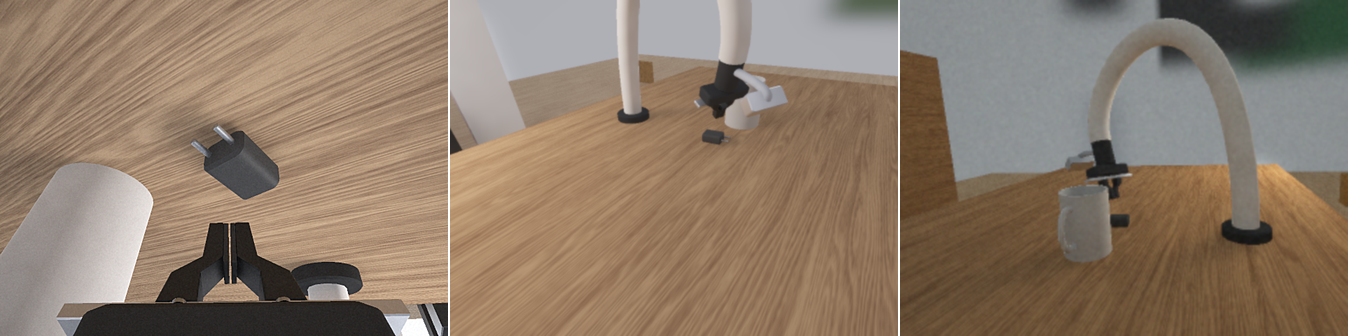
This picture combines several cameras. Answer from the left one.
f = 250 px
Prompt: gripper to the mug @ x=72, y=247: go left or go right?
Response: left

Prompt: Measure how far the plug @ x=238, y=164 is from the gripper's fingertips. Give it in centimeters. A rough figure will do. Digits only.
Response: 4

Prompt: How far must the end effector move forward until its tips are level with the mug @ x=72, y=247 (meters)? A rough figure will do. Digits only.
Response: 0.01

